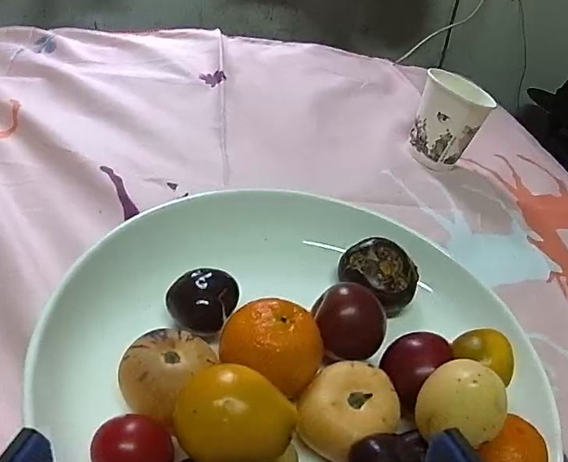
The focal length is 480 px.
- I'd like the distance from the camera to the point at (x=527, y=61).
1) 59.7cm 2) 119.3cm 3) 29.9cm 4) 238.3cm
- 2
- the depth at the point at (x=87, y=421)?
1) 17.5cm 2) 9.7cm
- 1
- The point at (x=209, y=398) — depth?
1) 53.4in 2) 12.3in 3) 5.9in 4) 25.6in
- 3
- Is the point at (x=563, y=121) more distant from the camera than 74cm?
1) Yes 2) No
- 1
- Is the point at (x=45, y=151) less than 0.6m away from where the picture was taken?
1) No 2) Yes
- 2
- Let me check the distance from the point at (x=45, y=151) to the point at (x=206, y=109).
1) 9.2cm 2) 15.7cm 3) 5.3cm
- 2
